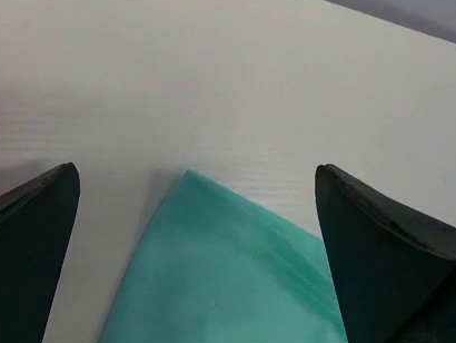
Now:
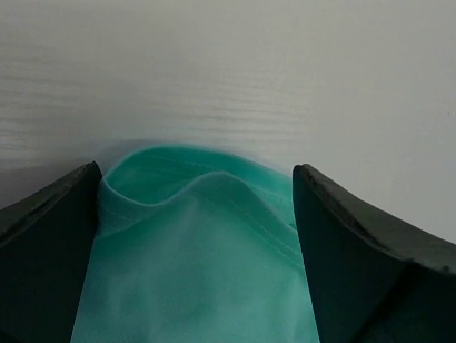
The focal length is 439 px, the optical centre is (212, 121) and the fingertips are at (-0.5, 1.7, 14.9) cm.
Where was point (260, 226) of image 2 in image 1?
[290, 267]
